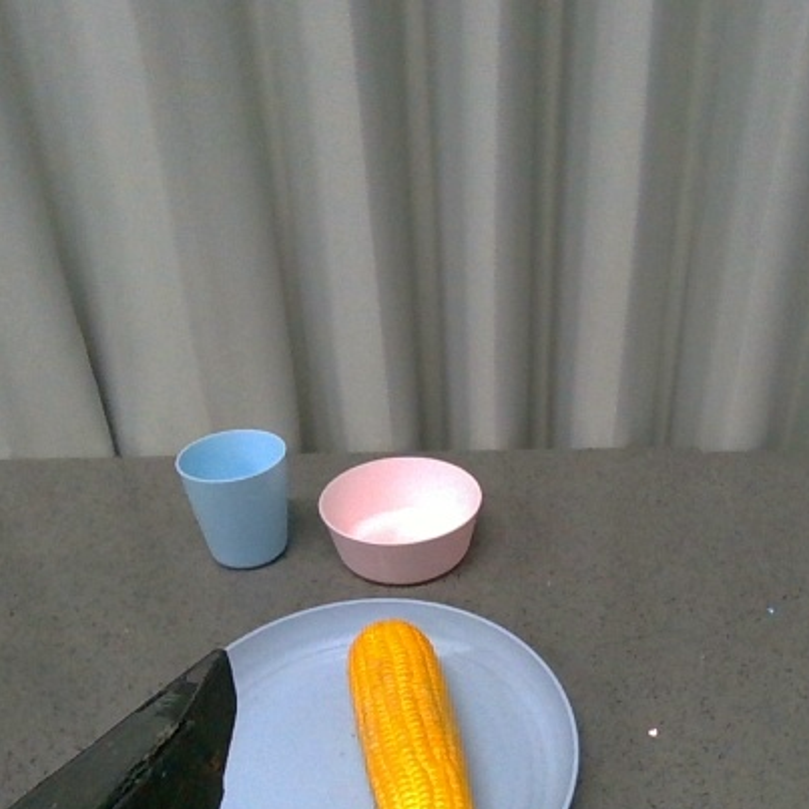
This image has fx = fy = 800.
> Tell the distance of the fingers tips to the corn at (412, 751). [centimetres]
29.8 centimetres.
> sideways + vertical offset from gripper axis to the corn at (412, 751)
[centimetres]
Left: 4.0 centimetres; down: 22.7 centimetres.
